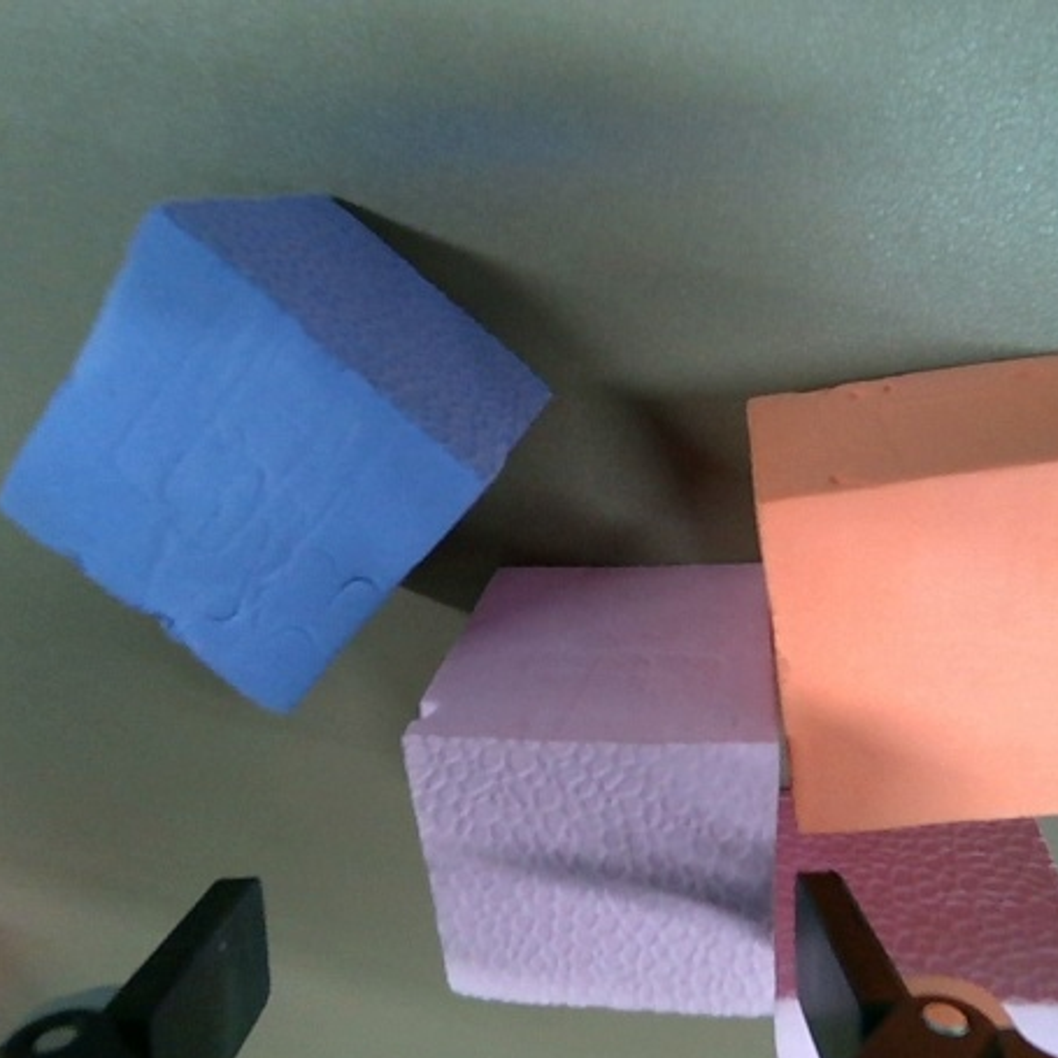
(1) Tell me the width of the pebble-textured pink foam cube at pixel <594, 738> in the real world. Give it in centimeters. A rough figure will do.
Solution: 6 cm
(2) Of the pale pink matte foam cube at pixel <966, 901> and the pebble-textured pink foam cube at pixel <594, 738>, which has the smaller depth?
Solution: the pebble-textured pink foam cube
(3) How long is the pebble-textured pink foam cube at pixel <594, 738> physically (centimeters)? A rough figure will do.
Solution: 8 cm
